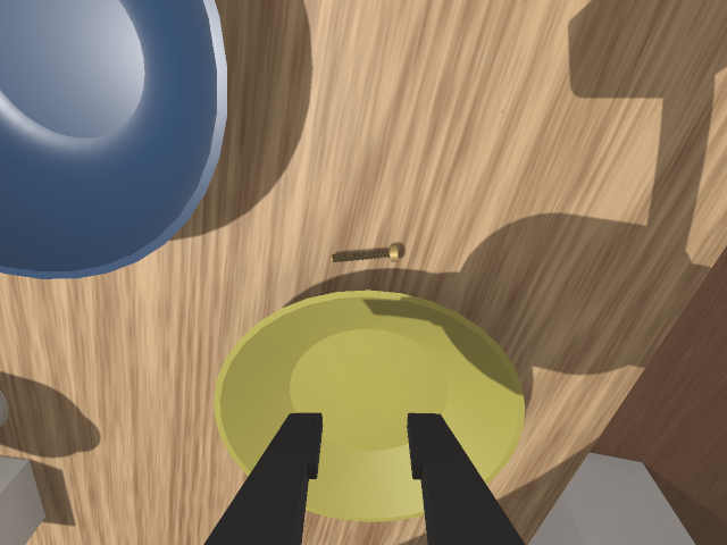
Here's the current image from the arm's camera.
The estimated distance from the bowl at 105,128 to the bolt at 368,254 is 11.5 cm.
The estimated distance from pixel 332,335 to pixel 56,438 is 18.4 cm.
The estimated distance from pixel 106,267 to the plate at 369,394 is 13.5 cm.
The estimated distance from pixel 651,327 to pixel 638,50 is 12.3 cm.
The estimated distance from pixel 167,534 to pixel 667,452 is 165.4 cm.
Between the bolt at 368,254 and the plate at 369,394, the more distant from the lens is the plate.
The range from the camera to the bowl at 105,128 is 16.6 cm.
